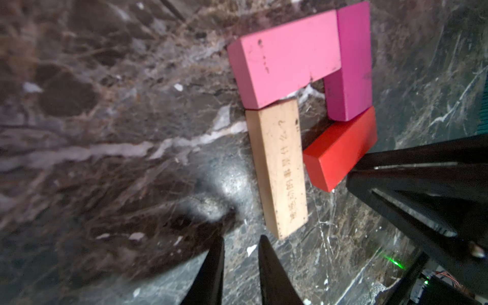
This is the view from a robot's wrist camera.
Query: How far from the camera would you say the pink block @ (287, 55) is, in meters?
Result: 0.081 meters
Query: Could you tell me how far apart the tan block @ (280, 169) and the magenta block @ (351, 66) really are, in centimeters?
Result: 7.4 centimeters
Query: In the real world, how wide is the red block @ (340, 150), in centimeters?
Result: 3.2 centimeters
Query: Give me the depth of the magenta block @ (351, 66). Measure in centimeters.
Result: 10.4 centimeters
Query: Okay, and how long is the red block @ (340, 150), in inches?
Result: 2.5 inches
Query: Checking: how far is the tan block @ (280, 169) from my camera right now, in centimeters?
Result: 9.3 centimeters
